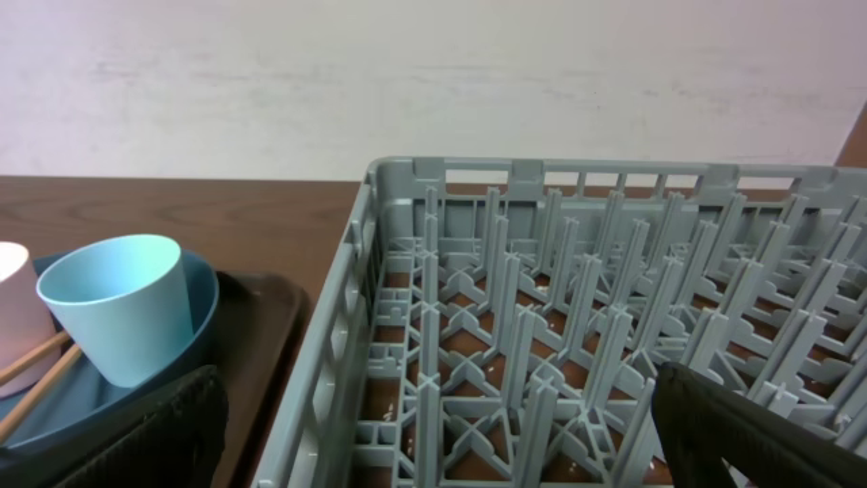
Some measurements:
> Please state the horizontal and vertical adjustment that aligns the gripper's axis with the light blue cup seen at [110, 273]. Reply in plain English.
Shift 8.6 inches left and 2.8 inches down.
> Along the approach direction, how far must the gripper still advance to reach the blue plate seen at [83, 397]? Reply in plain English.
Roughly 5.7 inches ahead of the tips.
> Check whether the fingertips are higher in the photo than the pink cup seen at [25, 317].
No.
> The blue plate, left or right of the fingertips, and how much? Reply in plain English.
Something like 9.0 inches left.
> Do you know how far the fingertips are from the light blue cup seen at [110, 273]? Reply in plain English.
11.7 inches in a straight line.
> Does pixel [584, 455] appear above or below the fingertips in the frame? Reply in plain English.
In the frame, pixel [584, 455] is below the fingertips.
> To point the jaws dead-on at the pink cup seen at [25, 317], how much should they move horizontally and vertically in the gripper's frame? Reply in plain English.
Move the gripper 10.1 inches left and 3.4 inches down.
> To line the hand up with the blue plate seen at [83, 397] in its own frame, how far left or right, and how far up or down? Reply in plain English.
You'd move 9.0 inches left and 5.6 inches down.
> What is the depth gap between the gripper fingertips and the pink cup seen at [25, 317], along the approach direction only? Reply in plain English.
6.2 inches or so.
